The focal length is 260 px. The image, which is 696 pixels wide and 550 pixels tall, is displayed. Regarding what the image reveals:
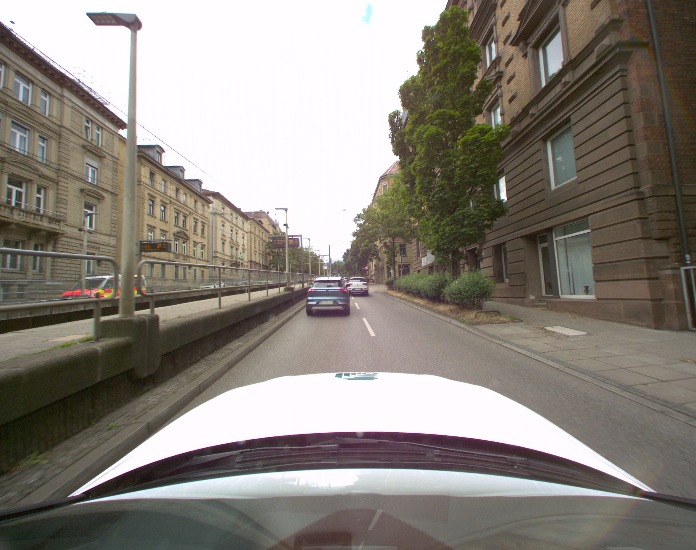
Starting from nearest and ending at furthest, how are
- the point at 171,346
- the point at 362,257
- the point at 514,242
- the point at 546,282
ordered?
the point at 171,346, the point at 546,282, the point at 514,242, the point at 362,257

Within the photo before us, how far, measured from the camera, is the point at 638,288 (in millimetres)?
6349

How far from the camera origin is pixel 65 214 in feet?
66.1

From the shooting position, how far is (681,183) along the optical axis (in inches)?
250

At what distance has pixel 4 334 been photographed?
3.44 m

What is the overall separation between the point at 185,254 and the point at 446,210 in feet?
121

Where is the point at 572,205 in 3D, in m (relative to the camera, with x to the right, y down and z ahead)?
(6.95, -2.13, 8.26)

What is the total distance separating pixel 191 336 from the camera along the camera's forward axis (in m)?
4.06

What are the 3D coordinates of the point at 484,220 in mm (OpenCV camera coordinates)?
(5074, -2012, 10024)

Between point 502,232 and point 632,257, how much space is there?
5.57m

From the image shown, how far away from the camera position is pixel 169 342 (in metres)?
3.54

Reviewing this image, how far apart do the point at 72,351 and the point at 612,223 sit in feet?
35.1

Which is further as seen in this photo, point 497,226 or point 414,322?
point 497,226

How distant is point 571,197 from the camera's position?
27.2 feet

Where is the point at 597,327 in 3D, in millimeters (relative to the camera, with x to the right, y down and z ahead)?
(6100, 1334, 6499)

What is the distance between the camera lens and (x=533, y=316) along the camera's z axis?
824 centimetres

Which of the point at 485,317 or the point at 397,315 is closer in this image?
the point at 485,317

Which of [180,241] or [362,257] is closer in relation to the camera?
[180,241]

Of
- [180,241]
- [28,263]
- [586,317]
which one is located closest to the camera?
[586,317]

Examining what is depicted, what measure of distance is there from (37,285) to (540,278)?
30365 mm

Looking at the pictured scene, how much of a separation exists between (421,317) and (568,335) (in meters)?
4.54

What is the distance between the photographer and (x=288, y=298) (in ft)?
37.6

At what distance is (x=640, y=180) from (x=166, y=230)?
3927cm
